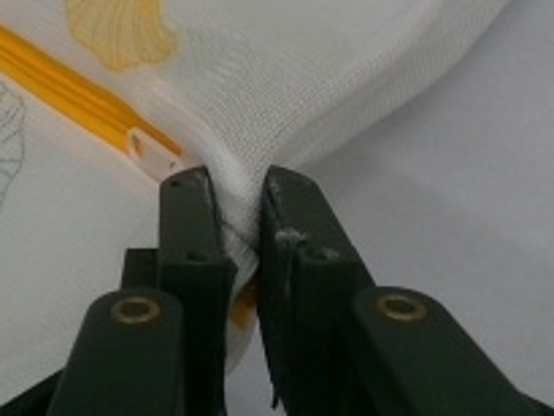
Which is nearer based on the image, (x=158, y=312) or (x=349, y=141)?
(x=158, y=312)

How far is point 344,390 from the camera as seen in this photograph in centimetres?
7.6

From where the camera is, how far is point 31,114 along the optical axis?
161mm

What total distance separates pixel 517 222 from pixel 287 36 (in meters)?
0.068

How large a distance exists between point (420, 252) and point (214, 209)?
66 millimetres

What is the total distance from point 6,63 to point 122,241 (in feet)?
0.235

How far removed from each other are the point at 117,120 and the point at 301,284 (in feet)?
0.307

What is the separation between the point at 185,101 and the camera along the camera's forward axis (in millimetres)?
112

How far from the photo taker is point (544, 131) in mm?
151

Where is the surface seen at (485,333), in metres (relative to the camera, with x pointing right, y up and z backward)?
(0.045, -0.027, -0.136)

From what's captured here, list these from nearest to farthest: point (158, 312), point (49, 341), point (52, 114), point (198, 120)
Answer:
1. point (158, 312)
2. point (198, 120)
3. point (49, 341)
4. point (52, 114)

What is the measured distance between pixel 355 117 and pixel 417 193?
0.096 ft

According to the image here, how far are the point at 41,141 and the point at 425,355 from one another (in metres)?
0.128

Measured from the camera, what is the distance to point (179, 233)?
0.082 meters

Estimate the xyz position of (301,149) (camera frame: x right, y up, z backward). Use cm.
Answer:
(0.4, 1.1, -11.5)

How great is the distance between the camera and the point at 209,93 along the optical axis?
0.372ft

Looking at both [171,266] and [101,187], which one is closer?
[171,266]

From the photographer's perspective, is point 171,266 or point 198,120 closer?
point 171,266

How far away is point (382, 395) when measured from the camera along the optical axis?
0.064 m

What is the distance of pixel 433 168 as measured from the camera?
149 millimetres

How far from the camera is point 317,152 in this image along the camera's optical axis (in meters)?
0.123

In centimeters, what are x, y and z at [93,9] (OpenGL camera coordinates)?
(-5.2, 5.7, -16.1)

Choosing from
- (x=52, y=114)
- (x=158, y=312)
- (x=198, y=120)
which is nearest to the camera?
(x=158, y=312)
